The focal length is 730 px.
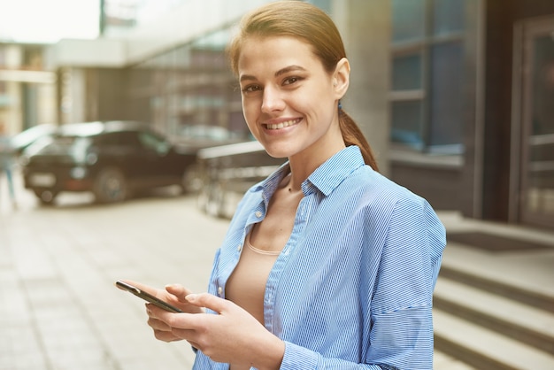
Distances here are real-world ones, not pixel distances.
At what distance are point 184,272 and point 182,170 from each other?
8.44 metres

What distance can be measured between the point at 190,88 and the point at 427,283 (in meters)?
20.3

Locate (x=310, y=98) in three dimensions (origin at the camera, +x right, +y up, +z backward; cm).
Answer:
(7, 17, -147)

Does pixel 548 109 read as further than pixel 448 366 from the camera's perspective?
Yes

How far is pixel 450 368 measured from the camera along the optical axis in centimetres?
479

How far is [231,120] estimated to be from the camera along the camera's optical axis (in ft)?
58.6

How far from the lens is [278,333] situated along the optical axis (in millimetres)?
1406

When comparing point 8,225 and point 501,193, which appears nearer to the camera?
point 501,193

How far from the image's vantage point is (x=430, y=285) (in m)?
1.39

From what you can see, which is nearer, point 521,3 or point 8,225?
point 521,3

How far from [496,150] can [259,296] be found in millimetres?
8650

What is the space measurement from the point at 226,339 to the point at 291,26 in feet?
2.01

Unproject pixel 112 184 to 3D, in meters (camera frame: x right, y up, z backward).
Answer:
(-3.37, 0.01, -14.92)

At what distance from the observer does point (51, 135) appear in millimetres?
14609

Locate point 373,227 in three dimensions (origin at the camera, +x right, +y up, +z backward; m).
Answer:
(0.18, -0.08, -1.36)

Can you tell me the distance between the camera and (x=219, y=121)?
18.5m

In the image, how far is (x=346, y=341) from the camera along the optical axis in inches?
53.9

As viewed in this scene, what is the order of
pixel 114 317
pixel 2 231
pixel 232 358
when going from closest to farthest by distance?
1. pixel 232 358
2. pixel 114 317
3. pixel 2 231

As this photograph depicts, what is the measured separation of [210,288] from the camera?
1666 mm

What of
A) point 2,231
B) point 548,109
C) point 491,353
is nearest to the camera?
point 491,353

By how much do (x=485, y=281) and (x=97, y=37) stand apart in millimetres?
28095

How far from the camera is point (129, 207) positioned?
1449cm

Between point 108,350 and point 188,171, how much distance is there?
11352 mm
